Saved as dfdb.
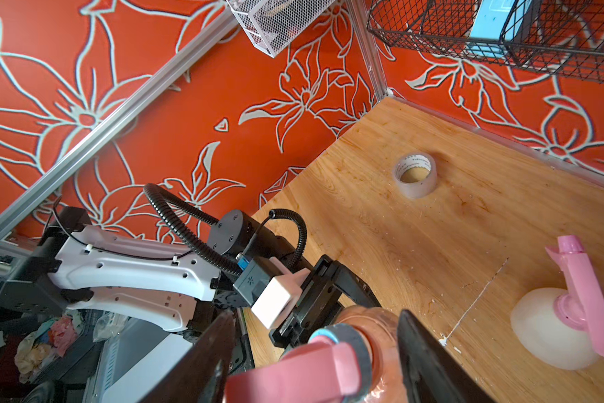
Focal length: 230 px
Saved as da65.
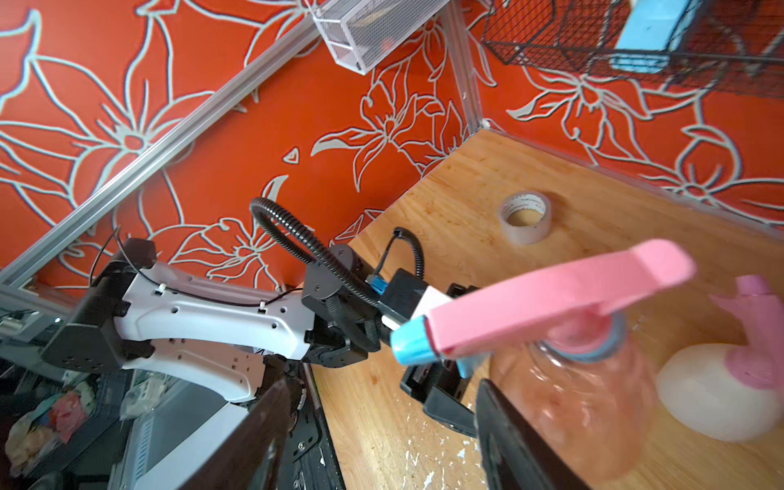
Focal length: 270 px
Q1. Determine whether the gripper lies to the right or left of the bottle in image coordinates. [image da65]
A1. left

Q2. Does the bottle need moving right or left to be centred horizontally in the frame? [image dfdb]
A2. left

